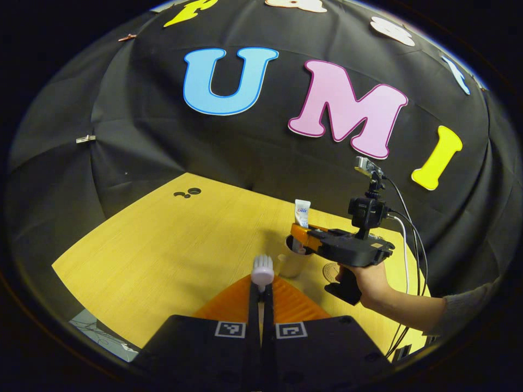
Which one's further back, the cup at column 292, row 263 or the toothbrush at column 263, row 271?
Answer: the cup
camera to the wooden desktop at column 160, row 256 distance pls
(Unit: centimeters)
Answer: roughly 35.6 cm
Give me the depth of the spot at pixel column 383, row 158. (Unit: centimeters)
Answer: roughly 49.7 cm
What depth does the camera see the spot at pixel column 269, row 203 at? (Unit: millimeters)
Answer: roughly 689 mm
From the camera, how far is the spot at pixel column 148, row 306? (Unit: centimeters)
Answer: roughly 22.7 cm
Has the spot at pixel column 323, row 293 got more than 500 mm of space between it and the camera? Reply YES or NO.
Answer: NO
